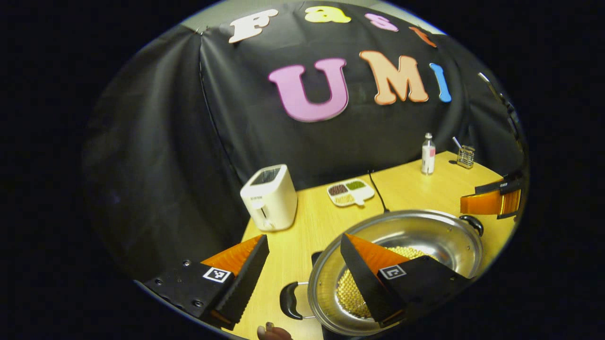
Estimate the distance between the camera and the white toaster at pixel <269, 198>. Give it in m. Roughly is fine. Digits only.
0.39

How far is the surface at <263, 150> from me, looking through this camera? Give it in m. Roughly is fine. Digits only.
0.64

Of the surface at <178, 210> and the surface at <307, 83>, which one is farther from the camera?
surface at <307, 83>

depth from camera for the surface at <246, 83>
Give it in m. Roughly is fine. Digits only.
0.49

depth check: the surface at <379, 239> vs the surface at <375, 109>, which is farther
surface at <375, 109>

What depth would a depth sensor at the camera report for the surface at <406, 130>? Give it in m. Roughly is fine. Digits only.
0.55

